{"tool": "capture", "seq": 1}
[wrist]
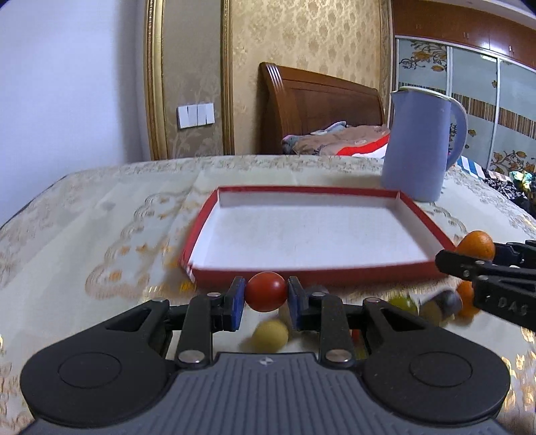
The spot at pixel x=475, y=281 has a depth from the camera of 0.114 m.
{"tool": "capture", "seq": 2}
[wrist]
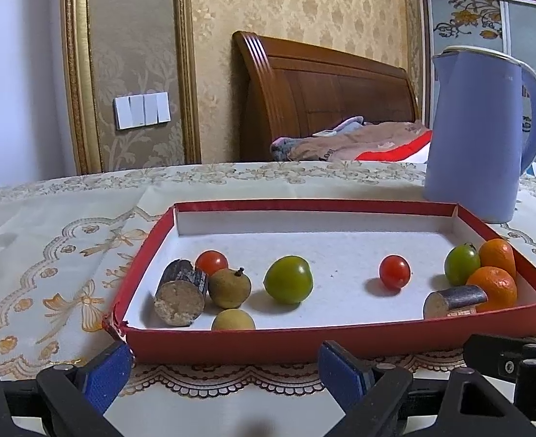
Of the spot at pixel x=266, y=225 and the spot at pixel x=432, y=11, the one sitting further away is the spot at pixel x=432, y=11.
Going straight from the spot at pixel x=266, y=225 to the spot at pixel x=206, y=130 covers 0.898 m.
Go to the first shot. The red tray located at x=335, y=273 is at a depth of 0.229 m.
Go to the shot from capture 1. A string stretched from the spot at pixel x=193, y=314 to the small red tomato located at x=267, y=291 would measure 0.059 m.
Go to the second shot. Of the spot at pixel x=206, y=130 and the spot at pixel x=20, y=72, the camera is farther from the spot at pixel x=206, y=130.
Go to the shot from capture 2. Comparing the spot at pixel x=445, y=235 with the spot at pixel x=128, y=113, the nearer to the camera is the spot at pixel x=445, y=235.
